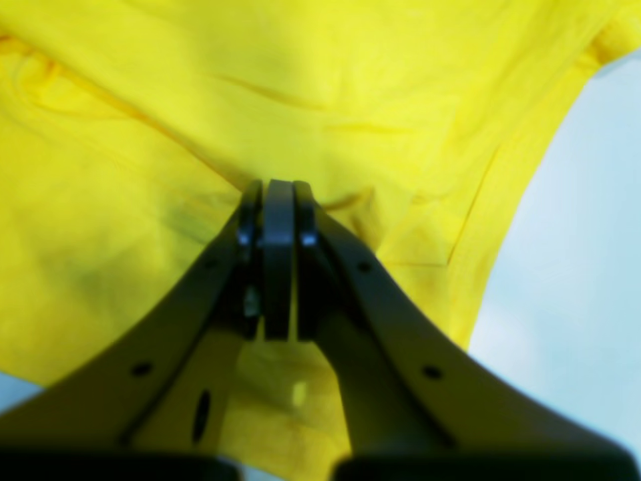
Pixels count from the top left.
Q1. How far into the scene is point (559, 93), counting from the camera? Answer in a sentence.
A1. The camera is 14.2 cm from point (559, 93).

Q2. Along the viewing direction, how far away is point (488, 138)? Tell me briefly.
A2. 14.2 cm from the camera.

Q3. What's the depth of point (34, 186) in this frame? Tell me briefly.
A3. Looks like 13.5 cm.

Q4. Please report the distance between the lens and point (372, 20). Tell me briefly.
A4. Roughly 13.9 cm from the viewpoint.

